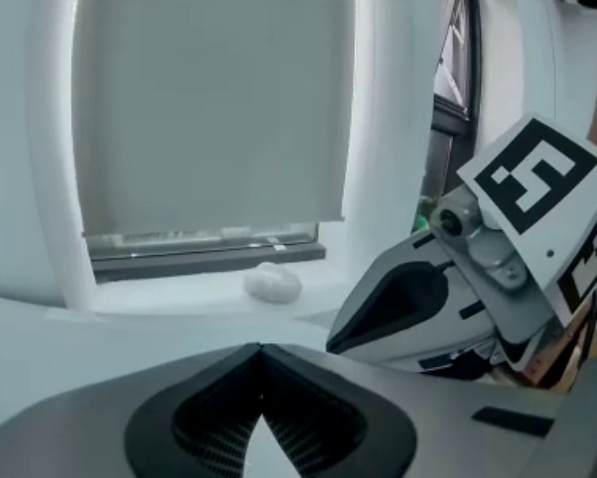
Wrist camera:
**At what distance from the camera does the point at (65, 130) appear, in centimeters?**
Around 36.1 cm.

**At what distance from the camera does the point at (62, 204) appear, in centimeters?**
Around 38.8 cm.

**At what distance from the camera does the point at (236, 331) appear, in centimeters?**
Around 44.3 cm.

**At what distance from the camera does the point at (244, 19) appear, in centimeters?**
Around 45.7 cm.

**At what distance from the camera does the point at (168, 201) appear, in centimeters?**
Around 54.6 cm.

